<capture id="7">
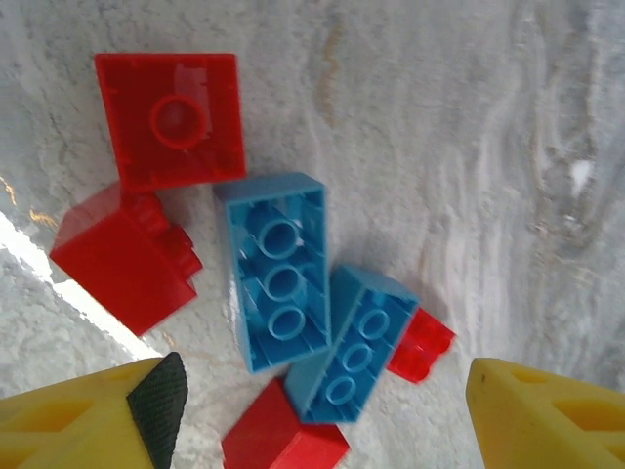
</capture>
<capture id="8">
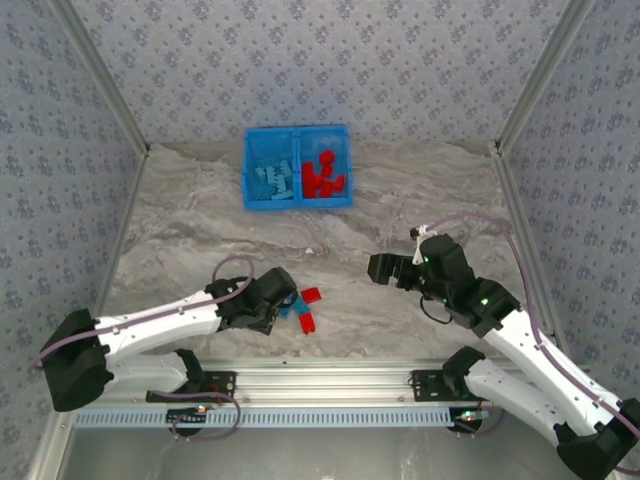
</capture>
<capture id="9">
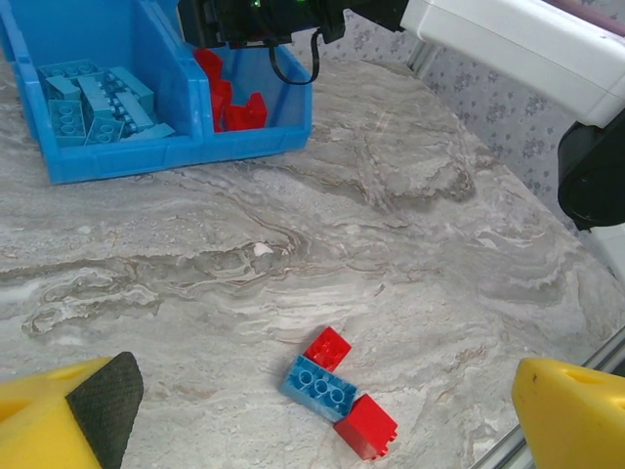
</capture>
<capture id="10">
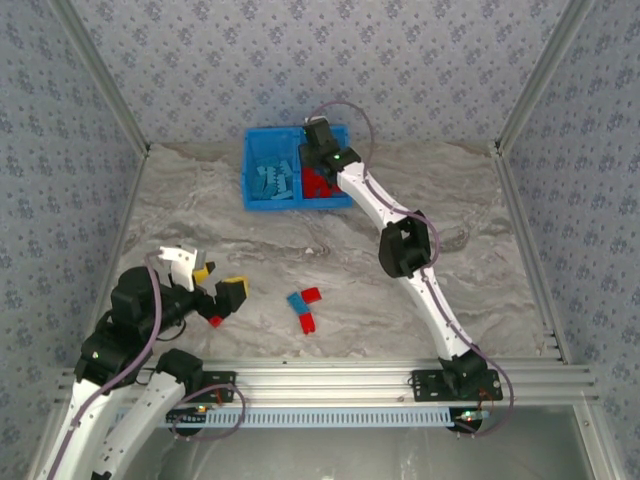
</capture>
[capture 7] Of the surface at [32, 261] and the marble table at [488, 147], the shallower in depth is the surface at [32, 261].
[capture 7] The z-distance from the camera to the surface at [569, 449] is 2.2 in.
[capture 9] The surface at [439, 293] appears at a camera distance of 19.3 in.
